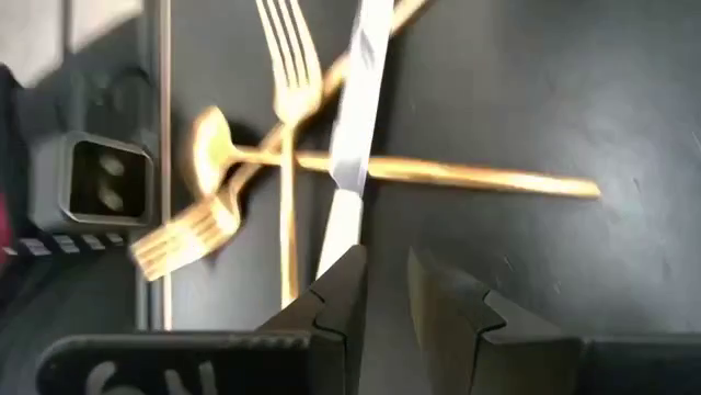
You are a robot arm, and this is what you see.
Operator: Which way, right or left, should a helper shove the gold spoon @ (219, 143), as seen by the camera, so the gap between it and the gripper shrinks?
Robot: right
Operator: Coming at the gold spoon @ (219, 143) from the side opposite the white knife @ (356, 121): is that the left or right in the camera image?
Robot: left
